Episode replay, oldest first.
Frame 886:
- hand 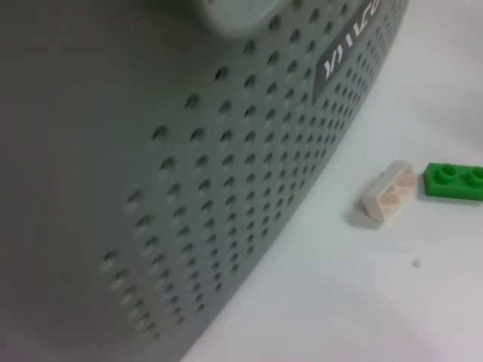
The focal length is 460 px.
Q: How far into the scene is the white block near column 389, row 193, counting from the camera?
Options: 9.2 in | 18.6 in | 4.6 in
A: 9.2 in
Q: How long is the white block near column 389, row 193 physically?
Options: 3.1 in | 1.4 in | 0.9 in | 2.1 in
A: 1.4 in
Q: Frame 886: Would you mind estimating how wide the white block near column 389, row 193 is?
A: 0.8 in
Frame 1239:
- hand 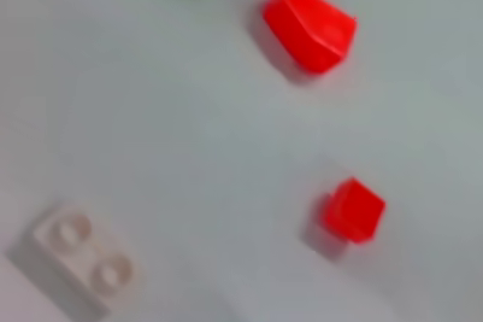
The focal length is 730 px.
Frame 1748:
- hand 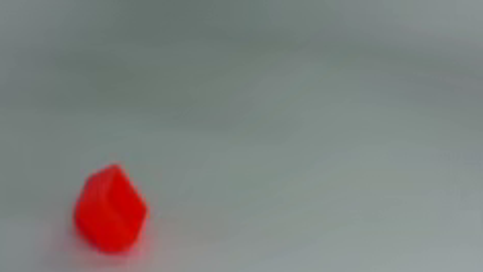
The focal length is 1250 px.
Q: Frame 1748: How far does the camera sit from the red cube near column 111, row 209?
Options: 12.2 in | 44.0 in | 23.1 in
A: 12.2 in
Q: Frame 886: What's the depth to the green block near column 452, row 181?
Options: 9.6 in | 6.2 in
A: 9.6 in
